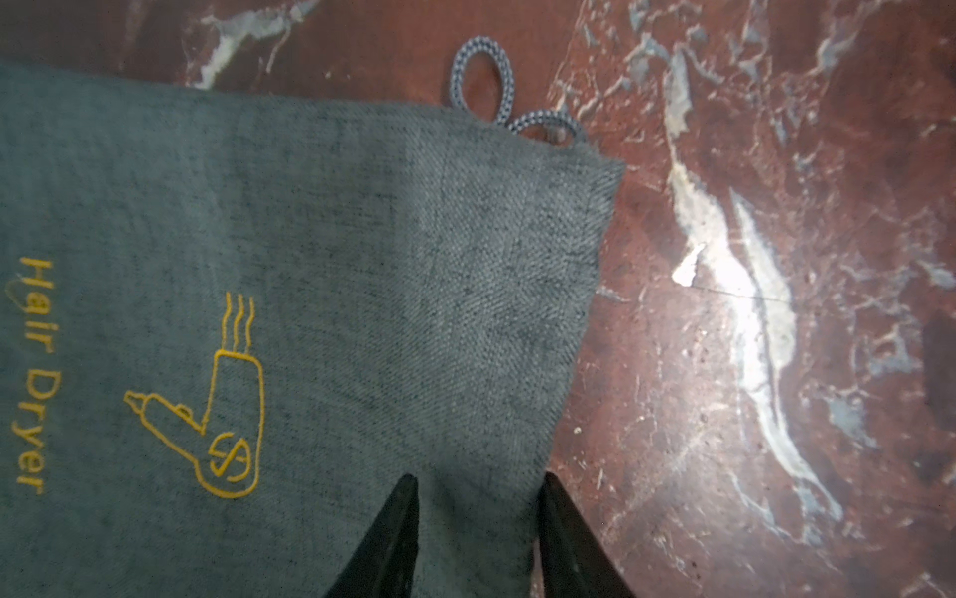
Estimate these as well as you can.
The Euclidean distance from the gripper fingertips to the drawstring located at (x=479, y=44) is 12.0 cm.
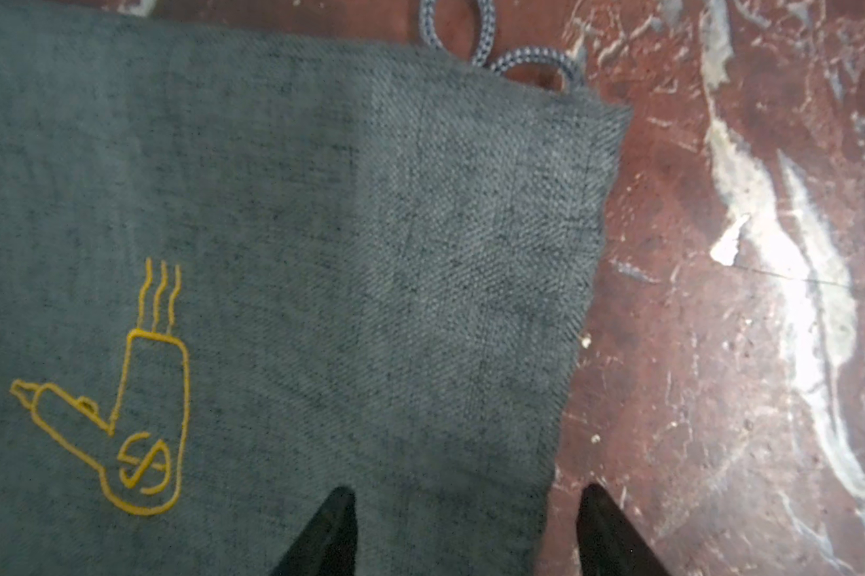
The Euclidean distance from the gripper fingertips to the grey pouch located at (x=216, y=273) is 8.6 cm.
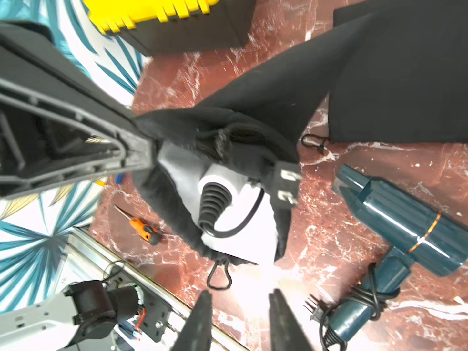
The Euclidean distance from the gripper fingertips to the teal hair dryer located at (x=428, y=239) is 26.2 cm.
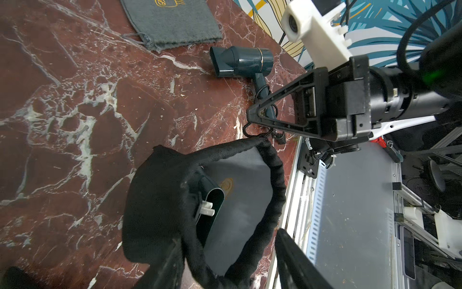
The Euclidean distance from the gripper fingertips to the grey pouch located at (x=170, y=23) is 44.4 cm.
